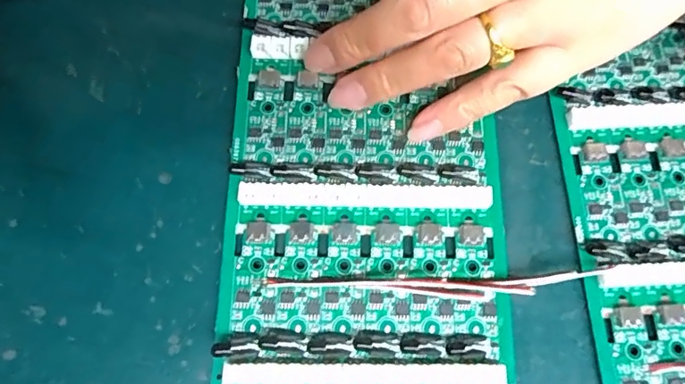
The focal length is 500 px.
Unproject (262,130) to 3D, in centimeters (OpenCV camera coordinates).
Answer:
(-3.2, -2.5, 20.3)

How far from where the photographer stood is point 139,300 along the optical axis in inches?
7.45

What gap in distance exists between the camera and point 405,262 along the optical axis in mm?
190

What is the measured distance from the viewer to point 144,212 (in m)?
0.20

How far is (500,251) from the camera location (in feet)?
0.64

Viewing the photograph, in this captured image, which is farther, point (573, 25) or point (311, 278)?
point (311, 278)

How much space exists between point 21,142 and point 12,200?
2.4 centimetres

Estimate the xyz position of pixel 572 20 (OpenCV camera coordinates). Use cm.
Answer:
(7.8, -5.9, 16.4)

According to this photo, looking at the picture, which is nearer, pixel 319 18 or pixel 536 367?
pixel 536 367

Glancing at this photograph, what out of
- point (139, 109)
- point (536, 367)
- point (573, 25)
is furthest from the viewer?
point (139, 109)

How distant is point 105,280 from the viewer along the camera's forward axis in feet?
0.63

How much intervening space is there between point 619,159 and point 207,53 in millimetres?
178

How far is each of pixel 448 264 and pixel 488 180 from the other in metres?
0.04

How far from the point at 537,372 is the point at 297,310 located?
9.0cm

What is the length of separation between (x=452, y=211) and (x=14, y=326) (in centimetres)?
16.4

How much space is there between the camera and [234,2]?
0.725 ft

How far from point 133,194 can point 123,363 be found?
61 mm

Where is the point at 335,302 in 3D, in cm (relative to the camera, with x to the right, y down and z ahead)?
(-0.2, 4.0, 18.7)

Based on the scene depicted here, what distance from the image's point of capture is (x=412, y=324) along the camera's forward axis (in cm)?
18.6

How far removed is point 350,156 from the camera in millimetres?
201

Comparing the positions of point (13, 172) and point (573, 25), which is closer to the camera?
point (573, 25)

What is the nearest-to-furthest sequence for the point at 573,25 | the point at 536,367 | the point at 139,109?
the point at 573,25, the point at 536,367, the point at 139,109

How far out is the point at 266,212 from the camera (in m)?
0.20
